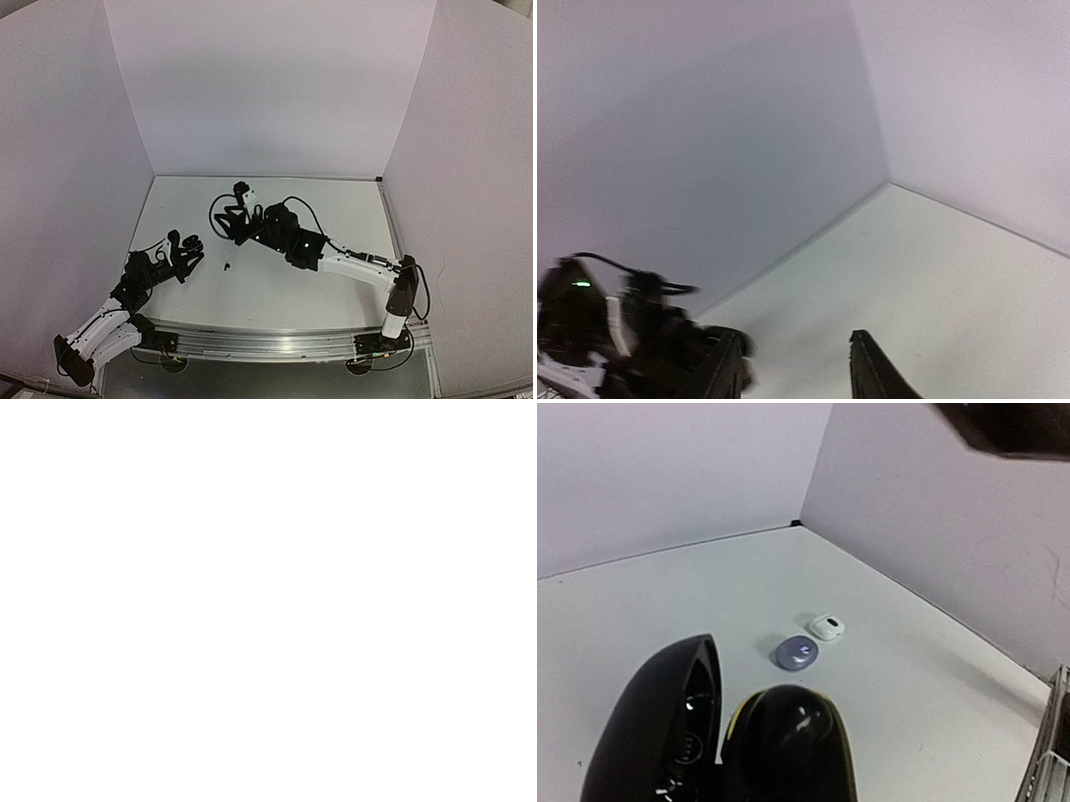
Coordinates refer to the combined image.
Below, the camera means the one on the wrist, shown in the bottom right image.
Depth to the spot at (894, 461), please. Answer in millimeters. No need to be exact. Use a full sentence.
From where the picture was taken, the spot at (894, 461) is about 829 mm away.

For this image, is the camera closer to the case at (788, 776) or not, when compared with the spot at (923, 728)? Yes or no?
Yes

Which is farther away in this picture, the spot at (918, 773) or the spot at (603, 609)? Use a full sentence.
As for the spot at (918, 773) and the spot at (603, 609), the farther away is the spot at (603, 609).

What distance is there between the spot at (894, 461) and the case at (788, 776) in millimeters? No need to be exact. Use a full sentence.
The spot at (894, 461) and the case at (788, 776) are 866 mm apart.

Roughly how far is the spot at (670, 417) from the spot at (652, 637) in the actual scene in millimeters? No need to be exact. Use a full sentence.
Measured in 3D, the distance from the spot at (670, 417) to the spot at (652, 637) is 375 mm.

